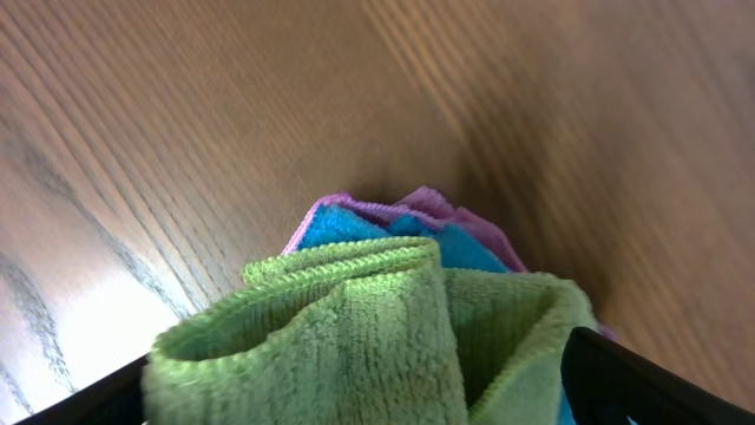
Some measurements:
Measured at the fingertips, my distance to the pink cloth located at (375, 213) is 75 mm.
